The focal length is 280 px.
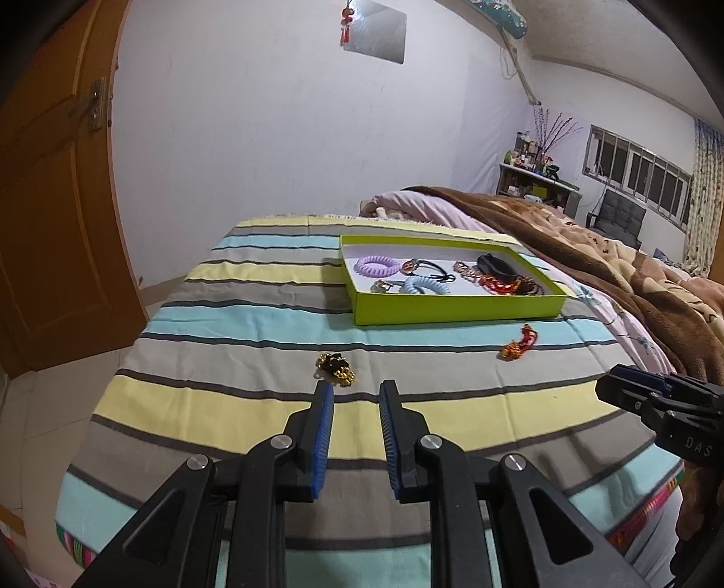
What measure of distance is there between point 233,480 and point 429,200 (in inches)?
31.94

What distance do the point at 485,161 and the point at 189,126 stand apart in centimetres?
215.4

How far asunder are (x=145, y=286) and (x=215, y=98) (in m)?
0.911

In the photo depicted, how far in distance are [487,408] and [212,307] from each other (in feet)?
0.882

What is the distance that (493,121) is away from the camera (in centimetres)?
169.3

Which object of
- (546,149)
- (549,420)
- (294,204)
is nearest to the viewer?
(549,420)

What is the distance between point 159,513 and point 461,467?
0.080m

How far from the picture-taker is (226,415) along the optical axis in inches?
6.51

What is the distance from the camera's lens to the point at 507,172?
6.803 feet

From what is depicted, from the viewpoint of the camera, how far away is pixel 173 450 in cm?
13.5

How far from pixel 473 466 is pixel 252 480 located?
0.061 metres

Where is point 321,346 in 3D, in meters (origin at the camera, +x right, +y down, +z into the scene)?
(-0.032, 0.025, 0.232)

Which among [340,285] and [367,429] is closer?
[367,429]

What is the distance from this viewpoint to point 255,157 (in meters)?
1.051

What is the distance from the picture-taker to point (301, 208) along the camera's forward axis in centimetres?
133.5

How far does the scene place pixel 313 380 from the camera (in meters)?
0.201

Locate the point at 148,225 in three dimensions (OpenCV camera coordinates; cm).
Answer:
(-94.1, -40.7, 92.8)

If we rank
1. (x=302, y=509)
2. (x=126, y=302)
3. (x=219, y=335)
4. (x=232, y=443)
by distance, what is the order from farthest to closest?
(x=126, y=302) > (x=219, y=335) > (x=232, y=443) > (x=302, y=509)

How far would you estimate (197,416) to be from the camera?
16.0 cm

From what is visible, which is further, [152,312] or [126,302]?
[152,312]

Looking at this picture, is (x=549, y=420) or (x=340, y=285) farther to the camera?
(x=340, y=285)

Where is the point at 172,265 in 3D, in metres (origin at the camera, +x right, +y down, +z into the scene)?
(-0.890, -0.242, 1.094)

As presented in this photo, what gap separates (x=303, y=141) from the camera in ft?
3.701
